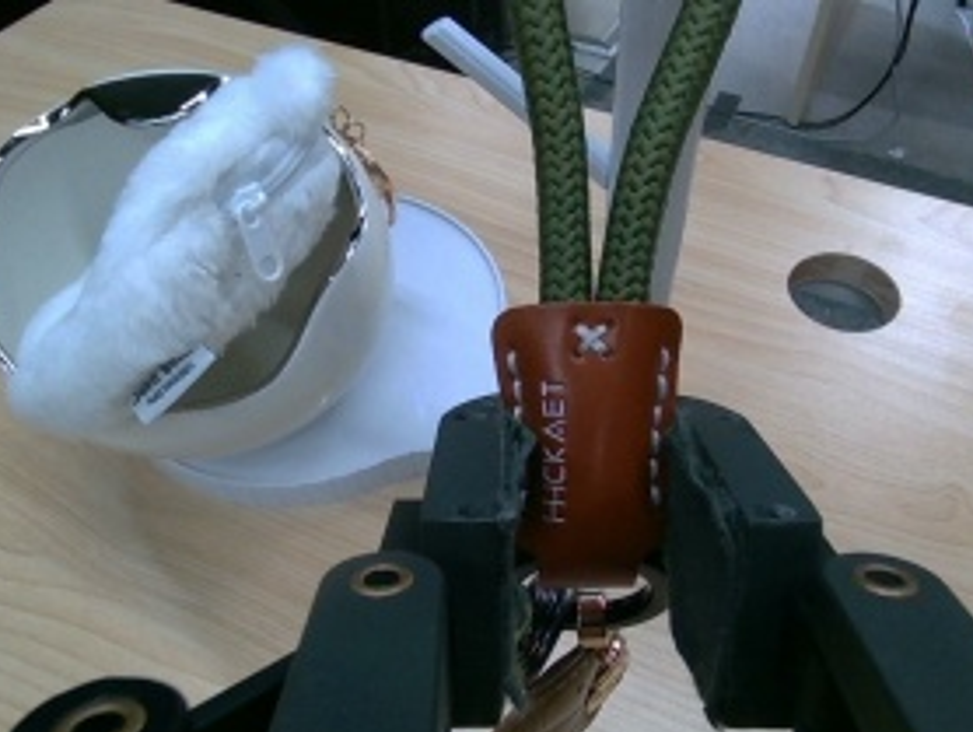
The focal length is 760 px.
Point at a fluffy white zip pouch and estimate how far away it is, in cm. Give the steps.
Position in the image: (222, 215)
Edge pixels: (59, 432), (328, 65)
Apparent span = √((328 - 59)² + (432 - 65)²) = 455 px
Physical span ≈ 12.0 cm
Depth = focal length · physical span / apparent span = 760 · 12.0 / 455 = 20.0 cm
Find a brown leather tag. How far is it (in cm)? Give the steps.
Position in the image: (582, 355)
Edge pixels: (588, 302), (588, 586)
Apparent span = 586 - 302 = 284 px
Physical span ≈ 3.5 cm
Depth = focal length · physical span / apparent span = 760 · 3.5 / 284 = 9.4 cm
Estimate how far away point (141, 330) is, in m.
0.18
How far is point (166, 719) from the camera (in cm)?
5.7
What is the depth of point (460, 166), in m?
0.41
